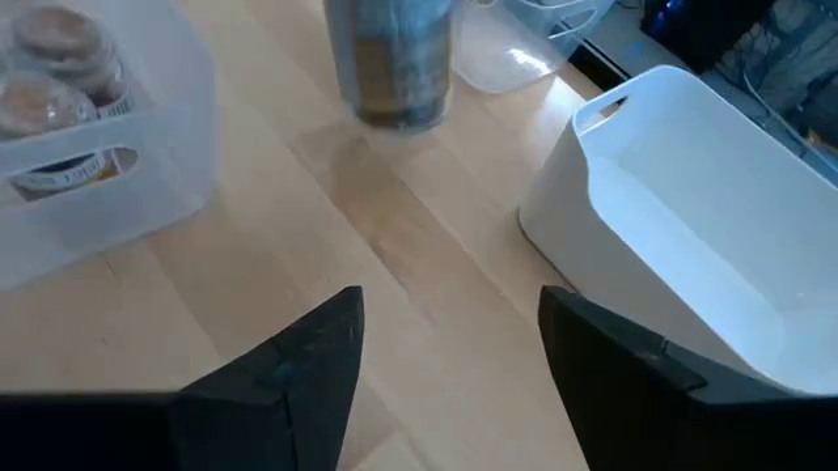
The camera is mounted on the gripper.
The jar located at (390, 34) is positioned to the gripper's left.
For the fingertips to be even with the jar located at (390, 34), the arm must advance 11.5 centimetres.
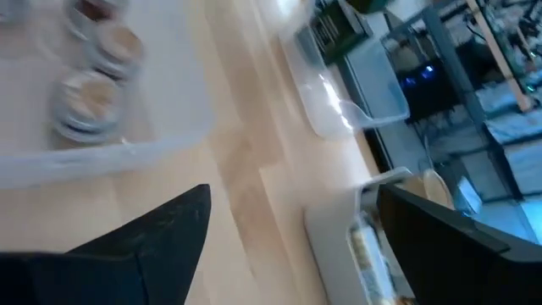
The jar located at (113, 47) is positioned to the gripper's left.
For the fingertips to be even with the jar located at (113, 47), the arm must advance 10.1 centimetres.
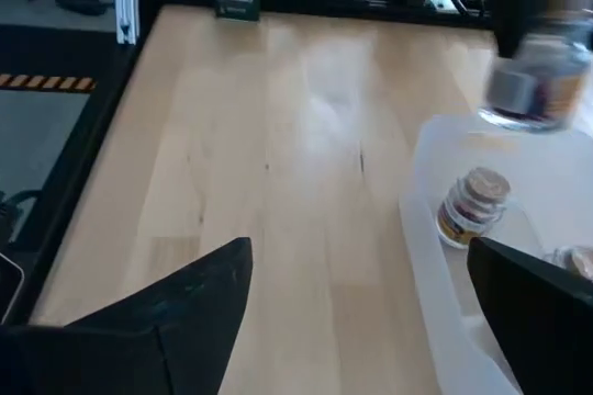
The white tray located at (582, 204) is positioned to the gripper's right.
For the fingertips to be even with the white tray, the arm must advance 21.8 centimetres.
